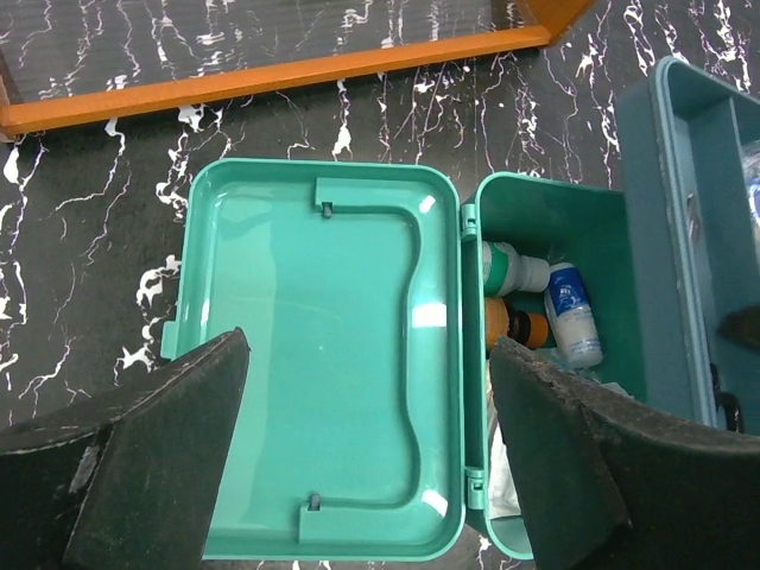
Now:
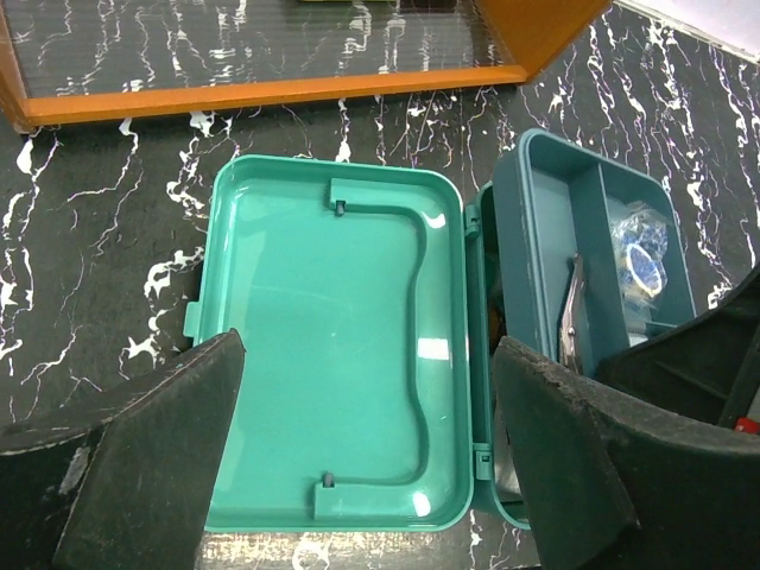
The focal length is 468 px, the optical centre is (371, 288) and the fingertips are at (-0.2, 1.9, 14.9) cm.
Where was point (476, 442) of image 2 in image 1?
[469, 466]
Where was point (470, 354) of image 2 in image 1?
[465, 367]
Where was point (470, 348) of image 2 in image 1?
[465, 361]
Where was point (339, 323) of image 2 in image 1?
[326, 335]
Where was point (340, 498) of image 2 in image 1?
[326, 521]
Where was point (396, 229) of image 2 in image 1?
[387, 231]
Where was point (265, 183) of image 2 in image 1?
[247, 186]
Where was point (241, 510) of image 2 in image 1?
[225, 530]
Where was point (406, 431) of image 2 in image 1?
[396, 450]
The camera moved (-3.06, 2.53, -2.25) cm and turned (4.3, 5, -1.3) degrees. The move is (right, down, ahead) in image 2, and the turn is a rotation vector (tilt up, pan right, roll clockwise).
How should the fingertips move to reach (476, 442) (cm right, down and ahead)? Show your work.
Match in image 1: (469, 466)
Lens distortion: small
Without the rotation = (469, 466) rotated by (-4.3, -5, 1.3) degrees = (425, 506)
Disparity in y = 506 - 442 = 64 px
Pixels from centre = 506 - 288 = 218 px
Depth = (focal length × move down - pixels from centre × move ahead) / disparity = (468 × 2.53 - 218 × (-2.25)) / 64 = (1184.04 - (-490.5)) / 64 = 1674.54 / 64 = 26.2 cm
Right of the camera = (x - centre x) × depth / focal length = (476 - 371) × 26.2 / 468 = 5.9 cm
Down from the camera = (y - centre y) × depth / focal length = (442 - 288) × 26.2 / 468 = 8.6 cm
Offset = (right, down, depth) - fingertips = (5.9, 8.6, 26.2) - (-0.2, 1.9, 14.9) = (6.1, 6.7, 11.3) cm
Between the fingers? no
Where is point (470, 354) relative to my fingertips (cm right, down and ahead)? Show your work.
Match in image 1: (465, 367)
Lens distortion: small
Without the rotation = (465, 367) rotated by (-4.3, -5, 1.3) degrees = (422, 404)
Disparity in y = 404 - 354 = 50 px
Pixels from centre = 404 - 288 = 116 px
Depth = (focal length × move down - pixels from centre × move ahead) / disparity = (468 × 2.53 - 116 × (-2.25)) / 50 = (1184.04 - (-261)) / 50 = 1445.04 / 50 = 28.9 cm
Right of the camera = (x - centre x) × depth / focal length = (470 - 371) × 28.9 / 468 = 6.1 cm
Down from the camera = (y - centre y) × depth / focal length = (354 - 288) × 28.9 / 468 = 4.1 cm
Offset = (right, down, depth) - fingertips = (6.1, 4.1, 28.9) - (-0.2, 1.9, 14.9) = (6.3, 2.2, 14.0) cm
Between the fingers? no
